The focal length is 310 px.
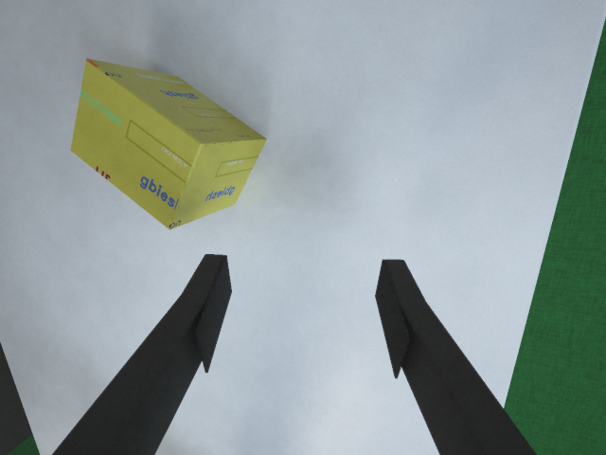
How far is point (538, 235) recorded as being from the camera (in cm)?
16.0

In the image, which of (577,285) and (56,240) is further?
(577,285)

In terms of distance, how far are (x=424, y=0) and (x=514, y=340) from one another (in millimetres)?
189

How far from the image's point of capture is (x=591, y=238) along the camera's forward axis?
33.23 inches

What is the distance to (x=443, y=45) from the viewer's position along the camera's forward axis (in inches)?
5.99

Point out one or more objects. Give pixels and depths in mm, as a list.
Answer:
- box (162, 142): 151 mm

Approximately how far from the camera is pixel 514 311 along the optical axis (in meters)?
0.175

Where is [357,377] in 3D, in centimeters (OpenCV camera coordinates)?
(4.0, 11.0, 22.8)

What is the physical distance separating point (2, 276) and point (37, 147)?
0.671 ft

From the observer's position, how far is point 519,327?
177mm

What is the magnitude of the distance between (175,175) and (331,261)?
0.110 m

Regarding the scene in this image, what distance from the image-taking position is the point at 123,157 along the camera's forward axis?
163mm

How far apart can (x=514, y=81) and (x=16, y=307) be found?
547 millimetres

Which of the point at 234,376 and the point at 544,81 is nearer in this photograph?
the point at 544,81

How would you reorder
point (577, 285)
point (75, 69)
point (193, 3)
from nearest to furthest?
1. point (193, 3)
2. point (75, 69)
3. point (577, 285)

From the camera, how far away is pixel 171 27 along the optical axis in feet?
0.664

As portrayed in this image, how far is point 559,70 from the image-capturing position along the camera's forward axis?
5.48 inches

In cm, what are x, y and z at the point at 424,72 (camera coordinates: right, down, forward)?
(6.2, -7.9, 15.8)
